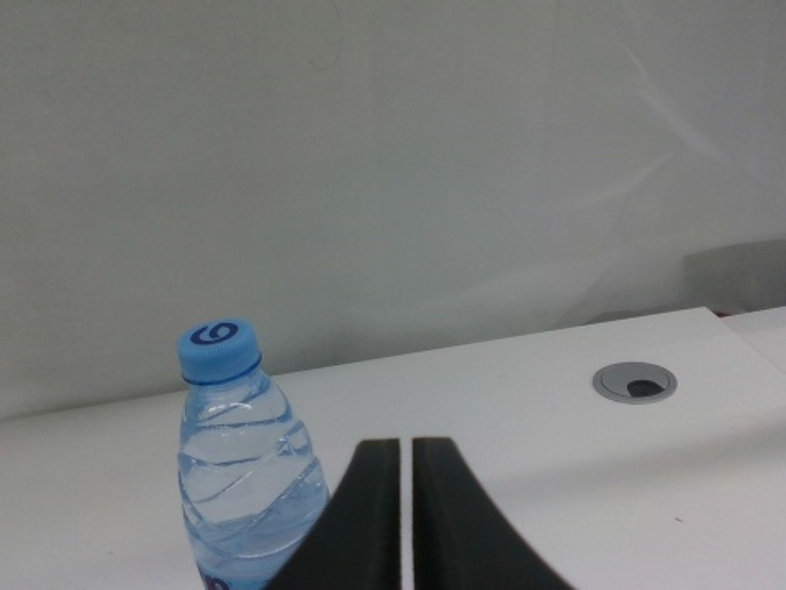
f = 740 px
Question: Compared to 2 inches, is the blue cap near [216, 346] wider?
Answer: No.

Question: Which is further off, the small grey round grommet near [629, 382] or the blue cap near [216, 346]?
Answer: The small grey round grommet.

